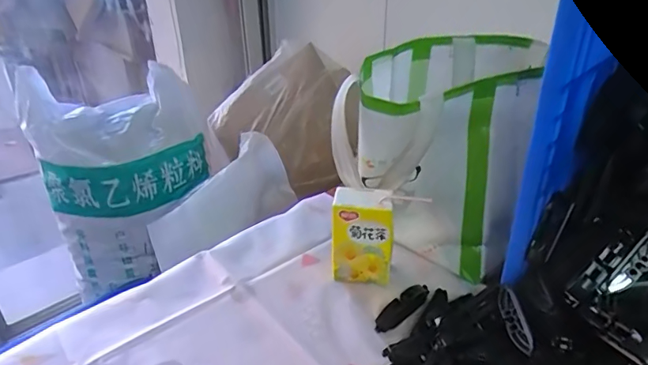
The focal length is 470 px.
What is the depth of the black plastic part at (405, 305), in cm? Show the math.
Edges: (375, 329), (426, 286)
True size ≈ 7.4 cm
Size in the image = √((426 - 375)² + (329 - 286)²) = 67 px
Distance = focal length × true size / size in the image = 470 × 7.4 / 67 = 51.9 cm
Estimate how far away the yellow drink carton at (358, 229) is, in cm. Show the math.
Edges: (362, 188), (362, 282)
True size ≈ 10.9 cm
Size in the image = 282 - 188 = 94 px
Distance = focal length × true size / size in the image = 470 × 10.9 / 94 = 54.5 cm
